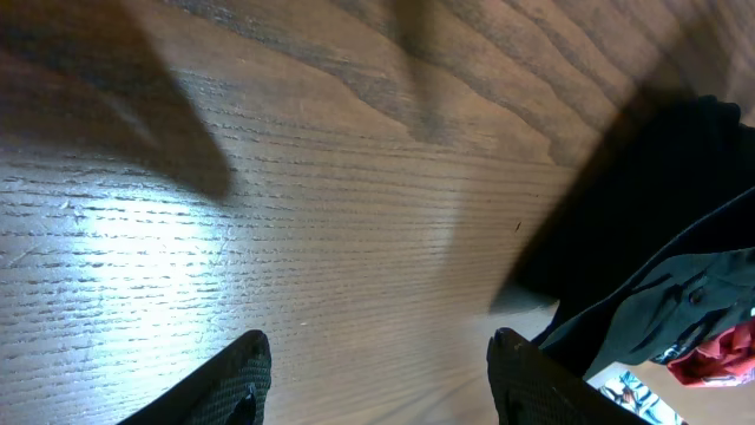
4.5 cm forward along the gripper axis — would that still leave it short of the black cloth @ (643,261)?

yes

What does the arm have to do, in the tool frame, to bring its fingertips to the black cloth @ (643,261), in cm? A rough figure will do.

Shift 13 cm to the right, 3 cm down and 9 cm forward.

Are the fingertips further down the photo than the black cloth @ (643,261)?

Yes.

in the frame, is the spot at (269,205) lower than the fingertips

No.

